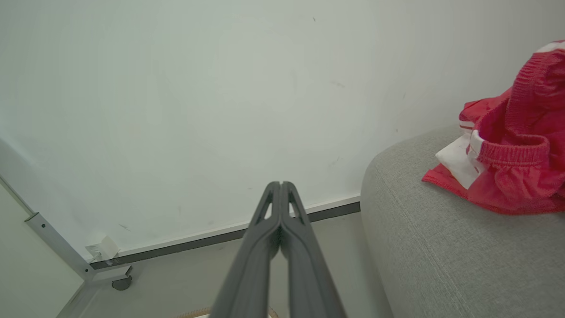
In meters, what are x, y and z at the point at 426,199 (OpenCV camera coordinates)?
(0.185, 0.052, 0.293)

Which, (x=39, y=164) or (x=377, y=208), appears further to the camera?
(x=39, y=164)

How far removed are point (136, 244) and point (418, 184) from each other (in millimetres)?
1033

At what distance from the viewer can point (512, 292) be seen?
0.171 m

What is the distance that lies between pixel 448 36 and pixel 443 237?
0.534m

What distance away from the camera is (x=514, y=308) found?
163mm

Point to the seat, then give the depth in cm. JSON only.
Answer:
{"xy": [445, 251], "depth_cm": 23.2}

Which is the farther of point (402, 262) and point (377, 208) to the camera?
point (377, 208)

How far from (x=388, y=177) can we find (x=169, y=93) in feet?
1.948

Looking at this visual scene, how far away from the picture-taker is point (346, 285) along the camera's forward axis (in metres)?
0.572

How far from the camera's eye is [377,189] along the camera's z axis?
15.30 inches

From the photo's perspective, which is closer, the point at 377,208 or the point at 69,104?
the point at 377,208

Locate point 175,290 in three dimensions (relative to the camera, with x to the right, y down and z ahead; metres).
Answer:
(-0.363, 0.441, 0.744)

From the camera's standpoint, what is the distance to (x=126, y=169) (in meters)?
0.761

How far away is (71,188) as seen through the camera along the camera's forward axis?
81.0 cm

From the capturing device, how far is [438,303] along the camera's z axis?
211 millimetres

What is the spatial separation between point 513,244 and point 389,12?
1.768 feet

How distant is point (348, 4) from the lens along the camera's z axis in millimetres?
540
